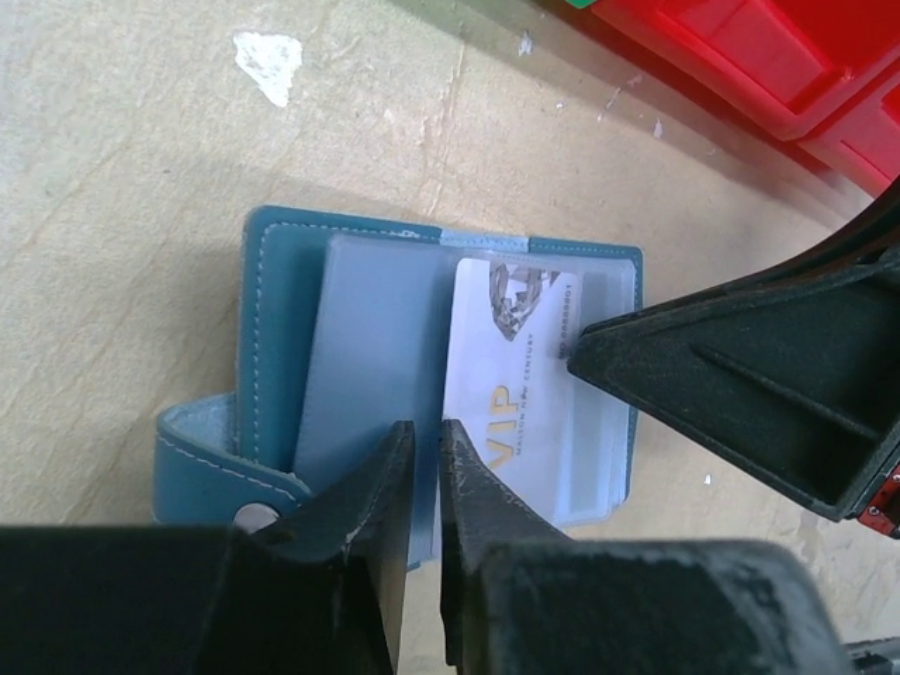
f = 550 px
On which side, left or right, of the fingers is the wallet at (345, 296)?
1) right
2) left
2) left
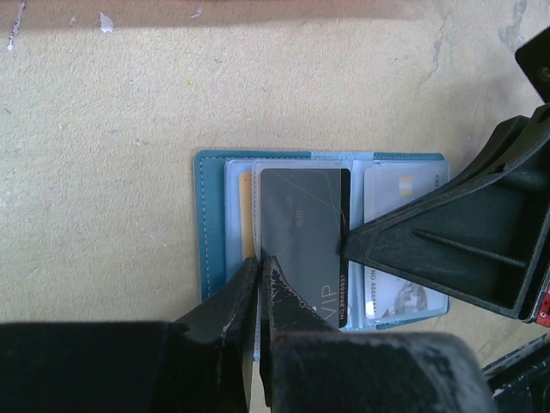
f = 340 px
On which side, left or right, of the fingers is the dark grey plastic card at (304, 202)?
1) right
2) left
1) right
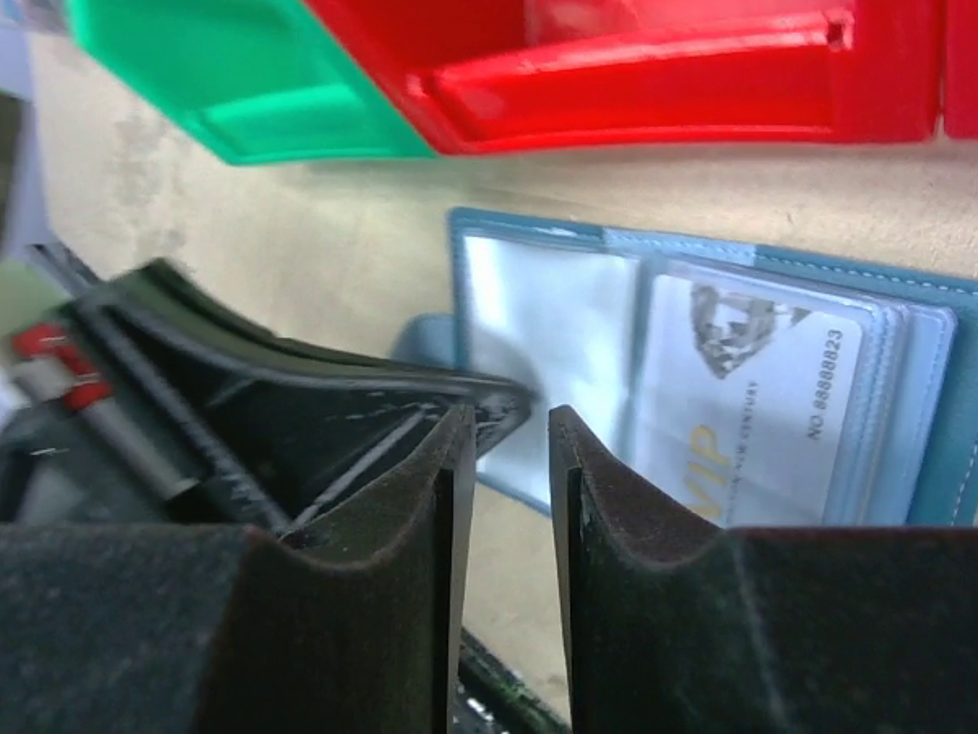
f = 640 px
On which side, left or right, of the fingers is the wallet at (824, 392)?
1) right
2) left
1) right
